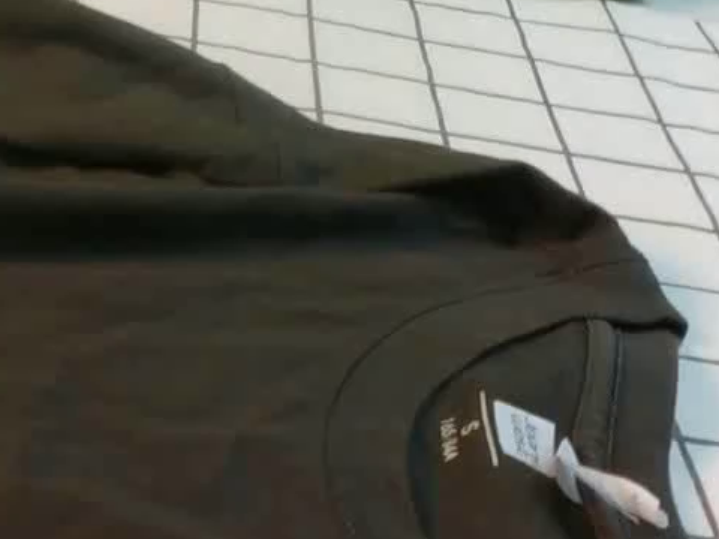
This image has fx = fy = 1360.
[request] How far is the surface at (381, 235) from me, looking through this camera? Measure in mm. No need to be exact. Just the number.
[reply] 415
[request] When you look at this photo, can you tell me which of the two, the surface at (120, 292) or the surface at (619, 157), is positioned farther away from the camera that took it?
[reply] surface at (619, 157)
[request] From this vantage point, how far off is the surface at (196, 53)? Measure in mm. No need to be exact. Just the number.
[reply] 459
